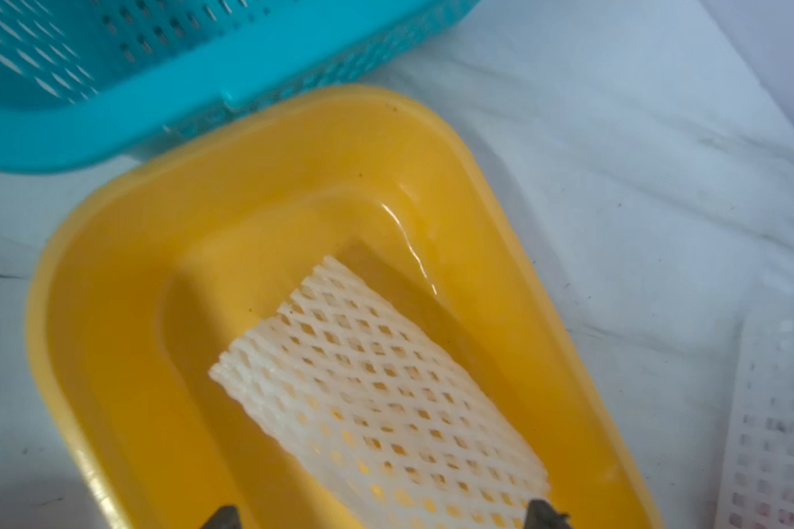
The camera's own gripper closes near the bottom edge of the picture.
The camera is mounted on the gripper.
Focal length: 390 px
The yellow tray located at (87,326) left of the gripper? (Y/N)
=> Y
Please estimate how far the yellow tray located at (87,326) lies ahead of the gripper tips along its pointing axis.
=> approx. 2 inches
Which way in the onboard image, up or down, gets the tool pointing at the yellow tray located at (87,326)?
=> up
